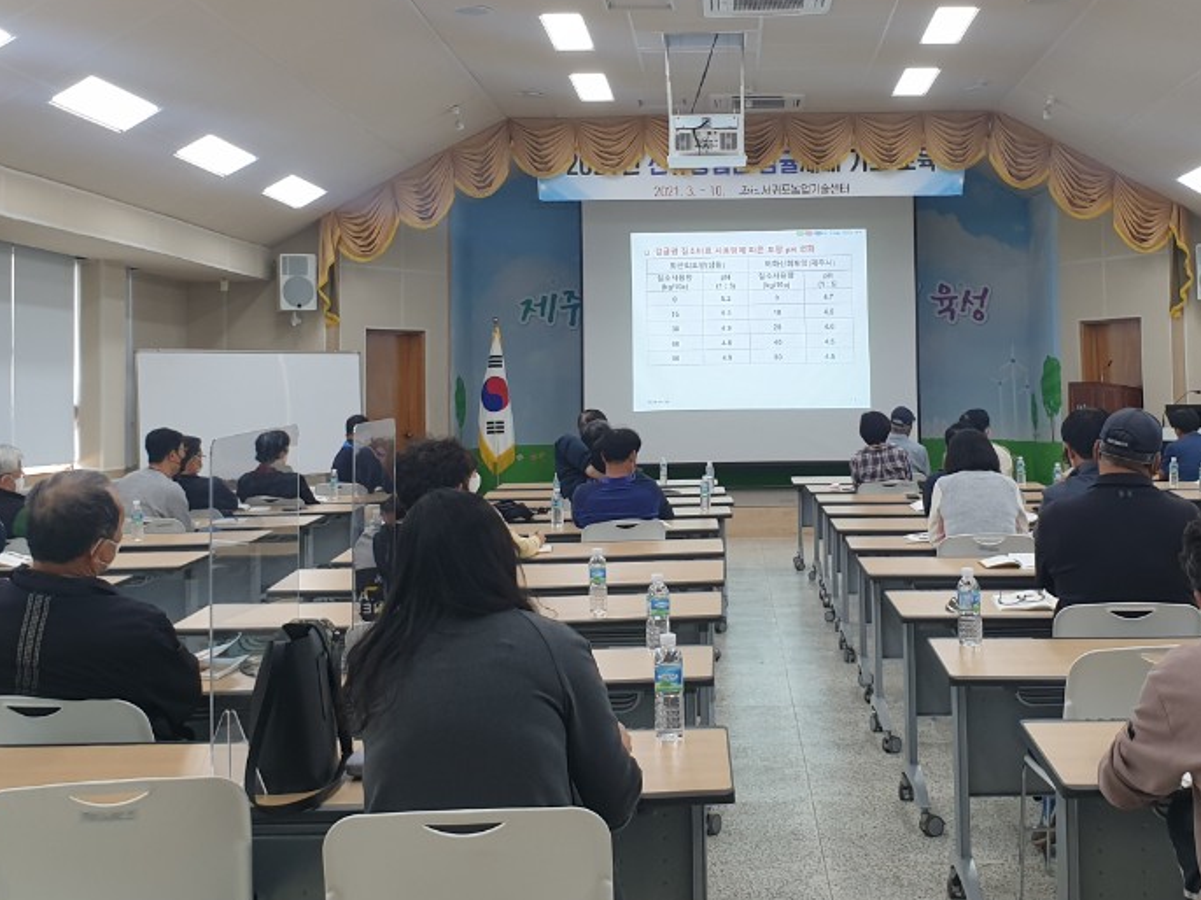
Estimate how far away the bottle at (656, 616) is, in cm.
483.8
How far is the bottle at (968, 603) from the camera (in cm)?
479.9
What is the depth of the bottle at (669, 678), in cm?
356.1
